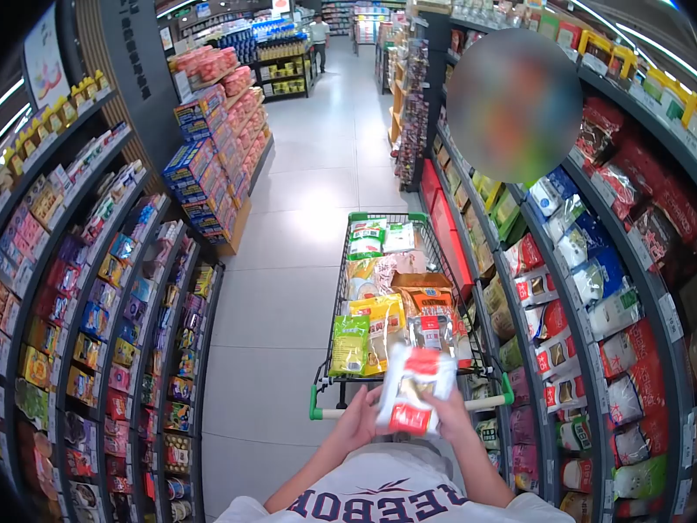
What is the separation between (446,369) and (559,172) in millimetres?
767

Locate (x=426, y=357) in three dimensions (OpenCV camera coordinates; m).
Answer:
(0.176, 0.218, 0.564)

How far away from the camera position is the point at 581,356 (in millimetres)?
495

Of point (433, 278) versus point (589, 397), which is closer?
point (589, 397)

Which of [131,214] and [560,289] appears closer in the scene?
[560,289]

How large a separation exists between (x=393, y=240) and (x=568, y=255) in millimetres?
678

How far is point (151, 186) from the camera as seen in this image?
138.7 centimetres

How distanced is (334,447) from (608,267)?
2.689ft

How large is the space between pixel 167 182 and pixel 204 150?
316 millimetres

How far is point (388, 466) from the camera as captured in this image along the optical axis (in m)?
0.36

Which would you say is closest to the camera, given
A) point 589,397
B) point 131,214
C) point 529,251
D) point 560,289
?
point 589,397

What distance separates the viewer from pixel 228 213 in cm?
182.3

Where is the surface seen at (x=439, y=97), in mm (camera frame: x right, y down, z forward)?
(632, -1195, 1591)

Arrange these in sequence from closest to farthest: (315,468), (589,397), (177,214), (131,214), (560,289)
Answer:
(315,468), (589,397), (560,289), (131,214), (177,214)

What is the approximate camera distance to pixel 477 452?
34.1 cm

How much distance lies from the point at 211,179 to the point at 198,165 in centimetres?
16.0

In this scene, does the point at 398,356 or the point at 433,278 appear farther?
the point at 433,278

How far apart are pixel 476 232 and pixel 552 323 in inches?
27.97

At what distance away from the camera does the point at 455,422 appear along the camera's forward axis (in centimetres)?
38.4

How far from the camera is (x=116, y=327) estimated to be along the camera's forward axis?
822 mm

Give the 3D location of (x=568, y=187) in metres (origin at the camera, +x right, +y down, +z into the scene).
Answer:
(0.717, -0.255, 0.639)

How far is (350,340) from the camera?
75.2cm

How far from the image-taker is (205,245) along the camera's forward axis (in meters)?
1.76
